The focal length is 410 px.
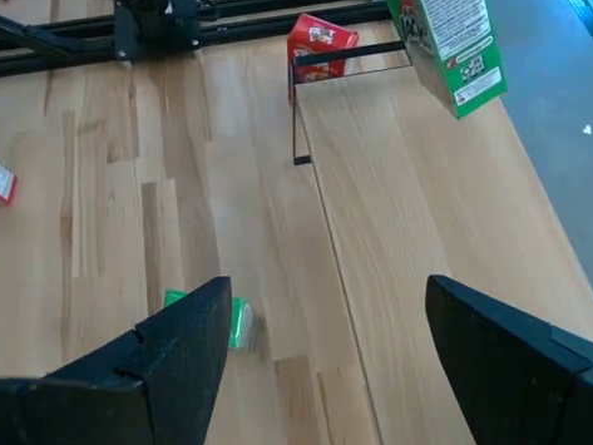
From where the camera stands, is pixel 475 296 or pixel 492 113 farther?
pixel 492 113

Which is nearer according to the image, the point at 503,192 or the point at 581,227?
the point at 503,192

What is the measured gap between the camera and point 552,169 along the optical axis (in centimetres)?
152.6

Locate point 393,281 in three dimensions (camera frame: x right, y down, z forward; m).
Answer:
(0.078, 0.048, 0.330)

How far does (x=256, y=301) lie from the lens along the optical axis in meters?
0.47

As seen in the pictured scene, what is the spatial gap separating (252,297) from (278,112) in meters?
0.27

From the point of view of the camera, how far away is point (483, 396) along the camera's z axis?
78 millimetres

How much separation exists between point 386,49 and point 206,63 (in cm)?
32.7

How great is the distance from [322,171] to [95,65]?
44.6 cm

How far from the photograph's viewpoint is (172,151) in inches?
21.66

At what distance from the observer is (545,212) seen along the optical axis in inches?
13.86

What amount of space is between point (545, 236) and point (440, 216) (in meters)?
0.09

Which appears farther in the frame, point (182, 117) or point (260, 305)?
point (182, 117)

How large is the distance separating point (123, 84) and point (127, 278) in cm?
29.8

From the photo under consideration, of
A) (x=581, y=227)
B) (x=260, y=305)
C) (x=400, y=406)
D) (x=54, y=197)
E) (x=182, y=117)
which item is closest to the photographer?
(x=400, y=406)

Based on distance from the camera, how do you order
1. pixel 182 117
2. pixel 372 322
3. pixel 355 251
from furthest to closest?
pixel 182 117, pixel 355 251, pixel 372 322

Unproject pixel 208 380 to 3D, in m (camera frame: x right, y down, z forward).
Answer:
(-0.019, 0.034, 0.087)

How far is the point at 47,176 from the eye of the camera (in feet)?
1.75

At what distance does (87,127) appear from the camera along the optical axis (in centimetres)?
56.4

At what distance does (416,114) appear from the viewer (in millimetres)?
392

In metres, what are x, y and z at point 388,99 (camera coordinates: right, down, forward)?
(0.090, -0.121, 0.399)

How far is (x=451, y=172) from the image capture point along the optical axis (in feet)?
1.21

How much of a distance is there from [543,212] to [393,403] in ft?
0.69
